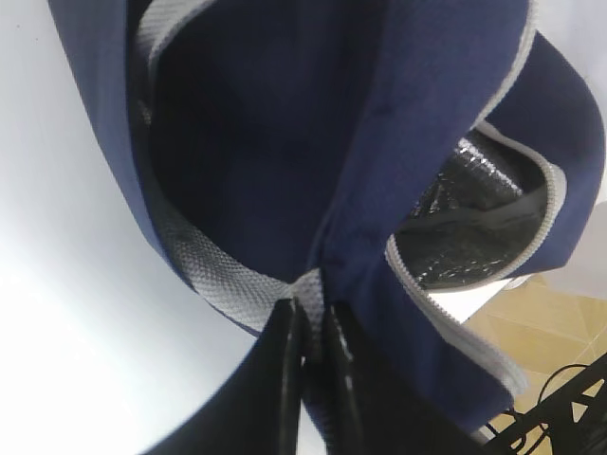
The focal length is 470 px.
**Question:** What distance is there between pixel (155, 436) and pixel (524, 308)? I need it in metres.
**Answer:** 1.619 m.

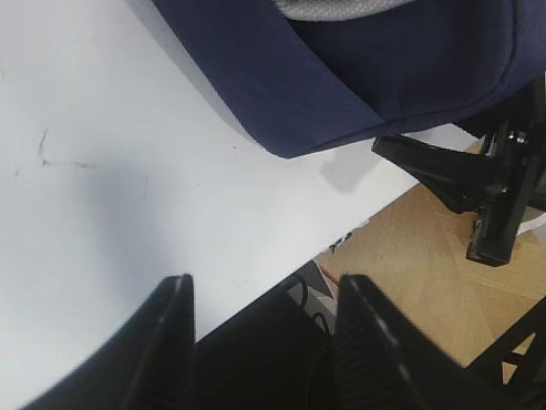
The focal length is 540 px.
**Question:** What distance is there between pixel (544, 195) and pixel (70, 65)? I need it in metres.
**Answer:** 0.264 m.

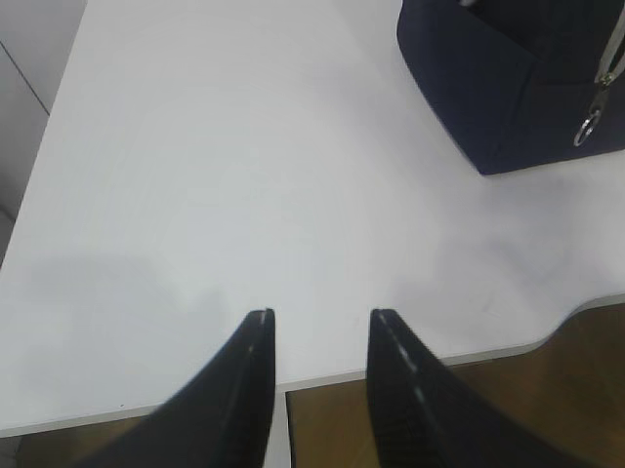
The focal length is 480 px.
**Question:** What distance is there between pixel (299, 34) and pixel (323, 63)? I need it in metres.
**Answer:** 0.069 m.

